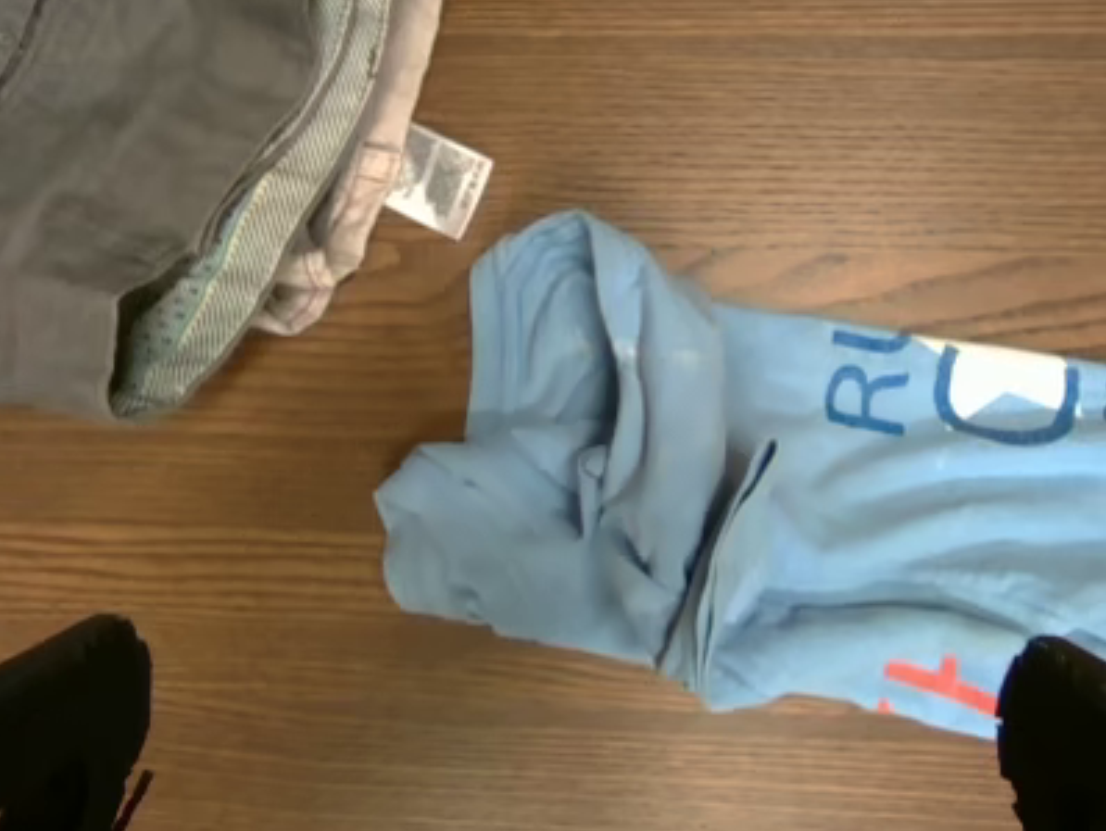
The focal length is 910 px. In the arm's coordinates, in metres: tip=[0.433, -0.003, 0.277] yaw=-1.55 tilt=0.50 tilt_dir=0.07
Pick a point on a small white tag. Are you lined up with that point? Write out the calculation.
Small white tag: pixel (446, 170)
Going straight down, the gripper lands at: (595, 470)
Error right in the picture ≈ -0.065 m
Error up in the picture ≈ 0.119 m
Picture right, in the arm's axes = (cos(yaw), sin(yaw)) = (cos(-1.55), sin(-1.55)) = (0.021, -1.000)
Picture up, in the arm's axes = (-sin(yaw), cos(yaw)) = (1.000, 0.021)
Move = error right × picture right + error up × picture up = -0.065 × (0.021, -1.000) + 0.119 × (1.000, 0.021) = (0.118, 0.067) m
New position = tip + move = (0.433, -0.003) + (0.118, 0.067) = (0.551, 0.064) m
Distance to move = √(0.118² + 0.067²) = 0.136 m
Lined up (within 0.02 m)? 0.136 ≥ 0.02, so no
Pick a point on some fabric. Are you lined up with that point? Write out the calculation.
Fabric: pixel (851, 565)
Going straight down, the gripper lands at: (595, 470)
Error right in the picture ≈ 0.094 m
Error up in the picture ≈ -0.035 m
Picture right, in the arm's axes = (cos(yaw), sin(yaw)) = (cos(-1.55), sin(-1.55)) = (0.021, -1.000)
Picture up, in the arm's axes = (-sin(yaw), cos(yaw)) = (1.000, 0.021)
Move = error right × picture right + error up × picture up = 0.094 × (0.021, -1.000) + (-0.035) × (1.000, 0.021) = (-0.033, -0.095) m
New position = tip + move = (0.433, -0.003) + (-0.033, -0.095) = (0.400, -0.098) m
Distance to move = √((-0.033)² + (-0.095)²) = 0.101 m
Lined up (within 0.02 m)? 0.101 ≥ 0.02, so no
